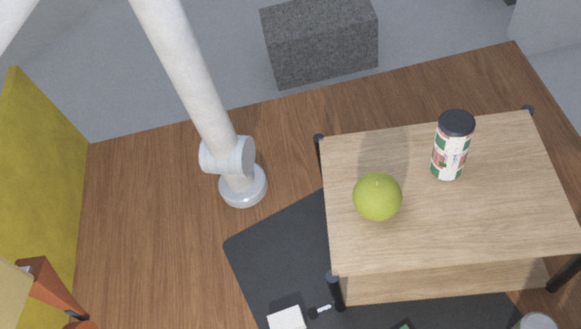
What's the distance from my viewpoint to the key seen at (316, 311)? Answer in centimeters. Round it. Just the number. 84
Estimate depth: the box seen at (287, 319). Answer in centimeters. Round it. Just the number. 82
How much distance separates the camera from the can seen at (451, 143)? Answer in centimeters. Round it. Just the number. 66
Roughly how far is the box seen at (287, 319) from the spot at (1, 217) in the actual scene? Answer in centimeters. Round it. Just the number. 55
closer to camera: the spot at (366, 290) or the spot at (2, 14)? spot at (2, 14)
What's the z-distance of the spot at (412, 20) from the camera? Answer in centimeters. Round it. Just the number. 244
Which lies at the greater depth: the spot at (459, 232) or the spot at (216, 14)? spot at (216, 14)
